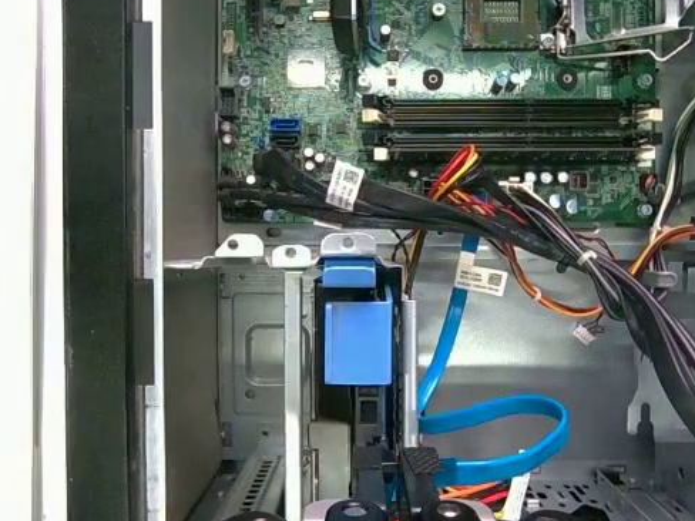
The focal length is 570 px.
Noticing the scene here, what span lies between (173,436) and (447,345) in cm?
13.1

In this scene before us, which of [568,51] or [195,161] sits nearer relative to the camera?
[195,161]

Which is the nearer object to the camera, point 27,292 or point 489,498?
point 489,498

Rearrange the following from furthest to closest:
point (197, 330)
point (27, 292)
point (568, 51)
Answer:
1. point (27, 292)
2. point (568, 51)
3. point (197, 330)

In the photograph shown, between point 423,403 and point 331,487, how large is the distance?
3.33 inches

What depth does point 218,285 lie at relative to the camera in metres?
0.332

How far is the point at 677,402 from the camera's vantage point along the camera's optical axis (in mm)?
209

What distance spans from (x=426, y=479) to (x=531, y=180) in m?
0.204

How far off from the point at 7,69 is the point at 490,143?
0.948ft

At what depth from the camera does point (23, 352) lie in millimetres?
342

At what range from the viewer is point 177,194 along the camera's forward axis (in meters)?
0.243

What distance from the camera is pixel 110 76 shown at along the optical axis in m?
0.162

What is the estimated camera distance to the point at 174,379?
0.800 feet

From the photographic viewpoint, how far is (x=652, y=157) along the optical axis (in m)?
0.289

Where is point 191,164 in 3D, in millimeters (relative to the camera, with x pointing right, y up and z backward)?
(-72, 45, -264)

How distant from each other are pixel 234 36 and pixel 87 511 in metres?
0.249

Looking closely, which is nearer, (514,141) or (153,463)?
(153,463)

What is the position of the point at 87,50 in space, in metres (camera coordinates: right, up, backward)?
(-0.075, 0.060, -0.162)

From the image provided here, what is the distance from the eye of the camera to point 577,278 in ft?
1.062

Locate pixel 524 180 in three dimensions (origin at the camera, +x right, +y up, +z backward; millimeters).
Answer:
(95, 43, -302)

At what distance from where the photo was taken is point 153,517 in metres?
0.170

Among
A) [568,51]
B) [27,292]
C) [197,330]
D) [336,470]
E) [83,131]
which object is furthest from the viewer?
[27,292]

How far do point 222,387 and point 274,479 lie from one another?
0.216 feet
